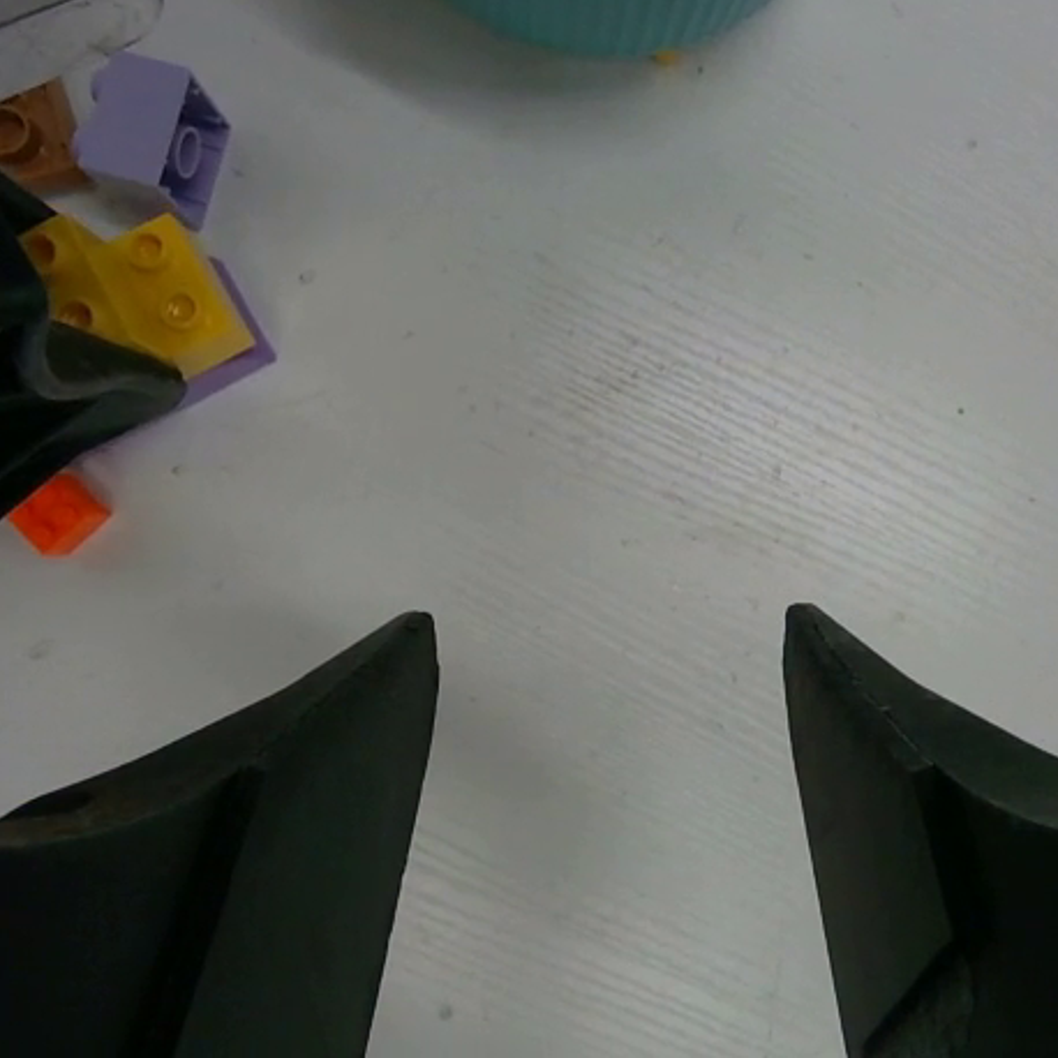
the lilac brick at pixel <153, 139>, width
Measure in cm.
4 centimetres
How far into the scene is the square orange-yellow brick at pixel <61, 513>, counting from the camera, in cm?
23 centimetres
